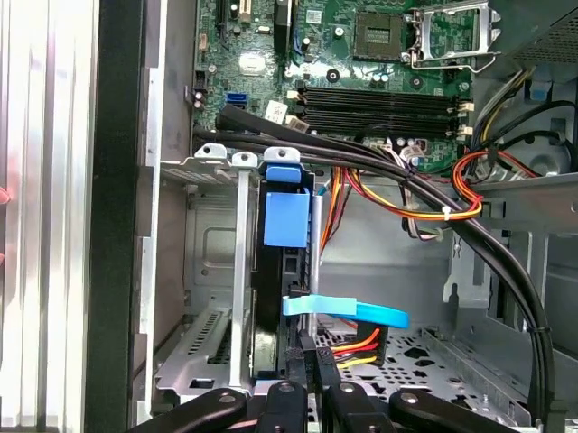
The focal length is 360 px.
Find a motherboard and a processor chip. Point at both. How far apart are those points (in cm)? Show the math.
Motherboard: at (316, 67), depth ~ 31.1 cm
Processor chip: at (377, 31), depth ~ 31.1 cm
Difference across the image ~ 6.3 cm
Depth difference = 31.1 - 31.1 = 0.0 cm
Total distance = sqrt(difference across the image**2 + depth difference**2) = sqrt(6.3**2 + 0.0**2) = 6.3 cm
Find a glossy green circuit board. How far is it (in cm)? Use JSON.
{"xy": [239, 63], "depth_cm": 30.8}
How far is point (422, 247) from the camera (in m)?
0.337
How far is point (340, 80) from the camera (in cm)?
31.2
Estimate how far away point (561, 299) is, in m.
0.266
